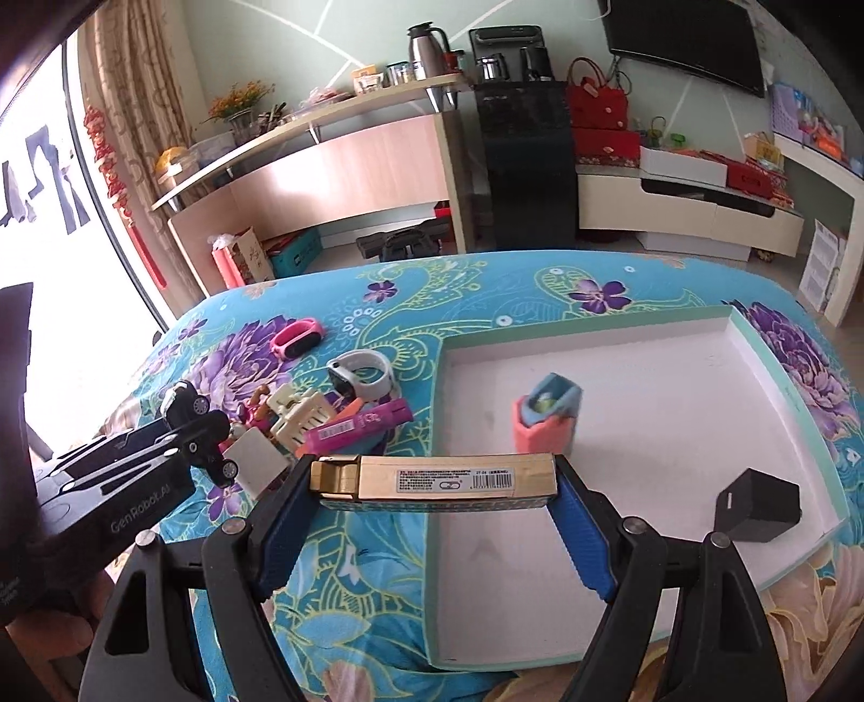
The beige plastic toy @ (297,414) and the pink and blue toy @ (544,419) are 17.5 cm apart.
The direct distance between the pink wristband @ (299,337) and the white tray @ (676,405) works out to 35.5 cm.
